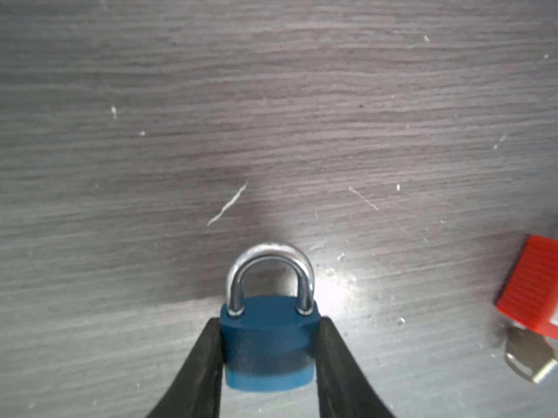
Looking through the camera, the spot at pixel (141, 21) is about 0.08 m away.
Relative to the camera, the spot at pixel (59, 384) sits at a depth of 0.11 m.
Measured from the camera, the closer of the spot at pixel (251, 28) and the spot at pixel (460, 224) is the spot at pixel (251, 28).
